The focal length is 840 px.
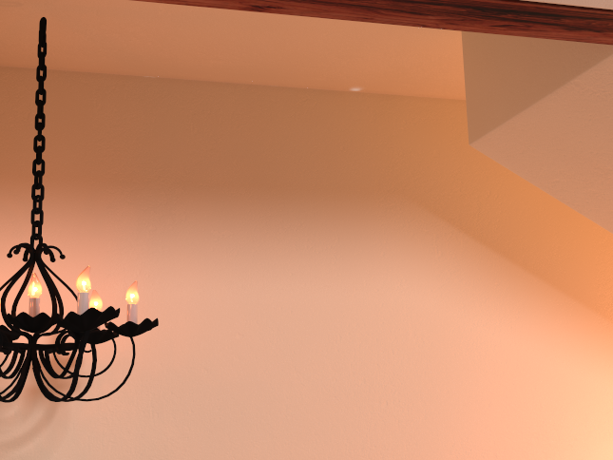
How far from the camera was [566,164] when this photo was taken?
2244mm

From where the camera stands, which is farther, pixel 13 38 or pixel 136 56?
pixel 136 56

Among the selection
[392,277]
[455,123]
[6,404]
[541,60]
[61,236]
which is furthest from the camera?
[455,123]

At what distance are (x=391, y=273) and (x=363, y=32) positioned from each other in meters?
0.79

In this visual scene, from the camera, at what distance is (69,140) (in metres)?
2.63

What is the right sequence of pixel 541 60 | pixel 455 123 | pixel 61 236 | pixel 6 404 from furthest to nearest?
1. pixel 455 123
2. pixel 61 236
3. pixel 6 404
4. pixel 541 60

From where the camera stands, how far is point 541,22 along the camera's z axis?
1646 mm

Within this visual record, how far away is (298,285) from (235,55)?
75 cm

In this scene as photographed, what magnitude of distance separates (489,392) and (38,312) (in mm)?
1535

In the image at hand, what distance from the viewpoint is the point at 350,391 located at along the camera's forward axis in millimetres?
2693

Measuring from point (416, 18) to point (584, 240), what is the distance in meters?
1.71

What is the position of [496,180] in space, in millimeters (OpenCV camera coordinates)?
(665, -173, 3025)

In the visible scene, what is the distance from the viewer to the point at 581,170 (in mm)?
2234

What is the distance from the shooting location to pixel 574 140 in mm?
2131

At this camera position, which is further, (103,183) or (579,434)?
(579,434)

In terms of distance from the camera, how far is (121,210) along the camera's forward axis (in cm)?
262

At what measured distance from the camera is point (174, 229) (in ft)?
8.69

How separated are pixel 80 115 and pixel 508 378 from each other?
65.2 inches

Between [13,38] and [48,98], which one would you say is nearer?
[13,38]

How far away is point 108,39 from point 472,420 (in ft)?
5.48

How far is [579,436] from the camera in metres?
2.89

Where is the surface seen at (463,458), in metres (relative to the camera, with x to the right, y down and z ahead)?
(0.51, 0.75, 2.76)

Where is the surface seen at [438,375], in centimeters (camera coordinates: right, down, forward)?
(44, 48, 279)
